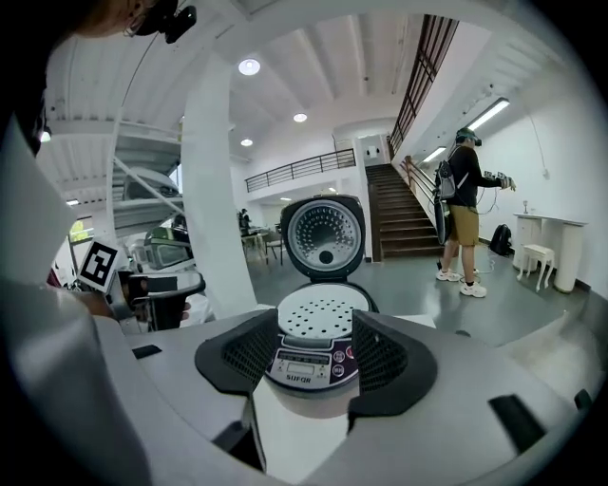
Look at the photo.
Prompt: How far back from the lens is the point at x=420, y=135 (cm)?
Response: 222.4 cm

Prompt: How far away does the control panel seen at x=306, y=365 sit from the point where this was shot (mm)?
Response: 171 mm

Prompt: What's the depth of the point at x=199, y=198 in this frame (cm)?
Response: 65.3 cm

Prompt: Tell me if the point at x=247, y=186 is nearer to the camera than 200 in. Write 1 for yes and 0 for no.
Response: 0

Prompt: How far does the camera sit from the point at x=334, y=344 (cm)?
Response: 19.5 cm

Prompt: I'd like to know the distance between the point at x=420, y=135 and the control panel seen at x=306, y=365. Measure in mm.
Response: 4026 mm

